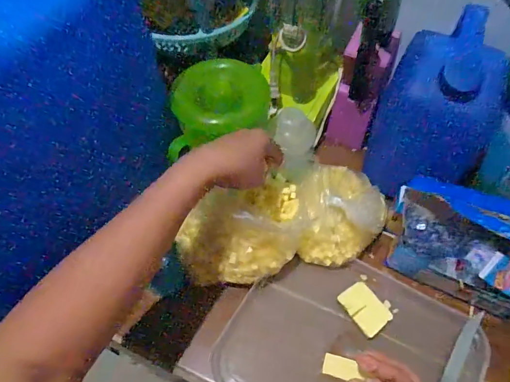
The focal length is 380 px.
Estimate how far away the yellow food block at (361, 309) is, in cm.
51.4
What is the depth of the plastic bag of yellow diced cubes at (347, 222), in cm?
54.0
